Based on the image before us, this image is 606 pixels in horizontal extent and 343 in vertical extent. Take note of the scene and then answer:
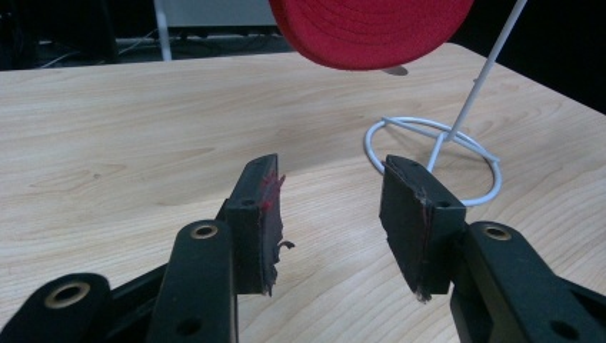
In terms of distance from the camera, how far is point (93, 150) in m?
0.26

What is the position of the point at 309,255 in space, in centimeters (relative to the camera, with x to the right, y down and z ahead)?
(0.4, 5.6, 21.1)

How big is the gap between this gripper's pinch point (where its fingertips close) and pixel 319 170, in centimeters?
16.7

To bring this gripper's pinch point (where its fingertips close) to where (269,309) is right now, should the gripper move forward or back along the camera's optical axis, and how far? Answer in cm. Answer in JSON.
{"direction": "forward", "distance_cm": 6.8}

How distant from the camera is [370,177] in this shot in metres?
0.28

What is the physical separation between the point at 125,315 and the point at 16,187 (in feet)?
0.75

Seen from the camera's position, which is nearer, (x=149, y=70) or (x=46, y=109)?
(x=46, y=109)

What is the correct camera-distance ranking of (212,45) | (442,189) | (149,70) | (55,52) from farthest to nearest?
(212,45) > (55,52) > (149,70) > (442,189)

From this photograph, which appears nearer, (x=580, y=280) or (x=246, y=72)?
(x=580, y=280)

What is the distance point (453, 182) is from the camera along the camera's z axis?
292mm

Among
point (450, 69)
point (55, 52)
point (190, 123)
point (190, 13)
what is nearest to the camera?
point (190, 123)

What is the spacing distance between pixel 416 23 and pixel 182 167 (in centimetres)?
20.0

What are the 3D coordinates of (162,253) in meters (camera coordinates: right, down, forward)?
(-0.090, 0.052, 0.196)

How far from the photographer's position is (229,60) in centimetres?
42.7

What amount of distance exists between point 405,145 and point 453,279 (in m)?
0.27

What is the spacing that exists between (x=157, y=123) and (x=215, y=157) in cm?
7.6

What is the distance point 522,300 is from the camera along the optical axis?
51 mm

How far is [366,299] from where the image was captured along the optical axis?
0.631ft

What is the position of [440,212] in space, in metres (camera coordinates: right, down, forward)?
(0.033, 0.010, 0.074)

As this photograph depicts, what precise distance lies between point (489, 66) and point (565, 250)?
6.24 inches

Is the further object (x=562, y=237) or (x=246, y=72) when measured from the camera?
(x=246, y=72)

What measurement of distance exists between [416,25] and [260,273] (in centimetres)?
15.0

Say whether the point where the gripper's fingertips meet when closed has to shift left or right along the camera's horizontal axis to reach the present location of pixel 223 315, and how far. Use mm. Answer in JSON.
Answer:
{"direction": "left", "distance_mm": 23}

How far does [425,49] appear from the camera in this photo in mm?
174

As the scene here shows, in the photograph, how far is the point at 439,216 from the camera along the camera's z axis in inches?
2.91

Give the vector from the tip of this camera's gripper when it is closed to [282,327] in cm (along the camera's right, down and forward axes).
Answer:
(-2.2, 8.5, 6.1)

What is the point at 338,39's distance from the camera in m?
0.14
